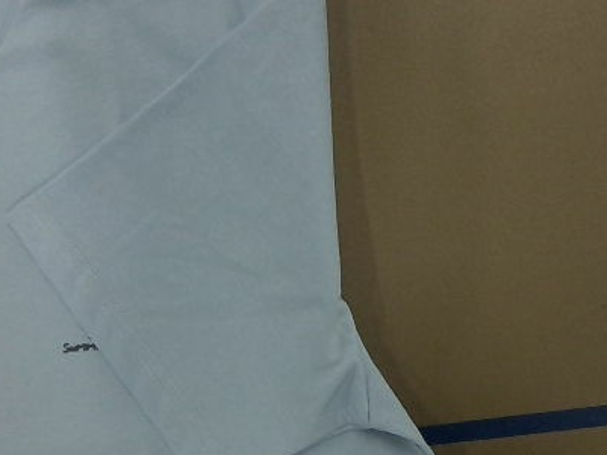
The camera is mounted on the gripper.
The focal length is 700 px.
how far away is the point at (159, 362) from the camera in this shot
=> Depth: 36.1 cm.
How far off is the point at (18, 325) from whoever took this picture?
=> I'd say 37.6 cm.
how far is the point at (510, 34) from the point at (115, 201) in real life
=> Straight line: 21.5 cm.
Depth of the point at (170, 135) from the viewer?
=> It's 36.3 cm away.
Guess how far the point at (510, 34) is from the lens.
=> It's about 33.4 cm away.
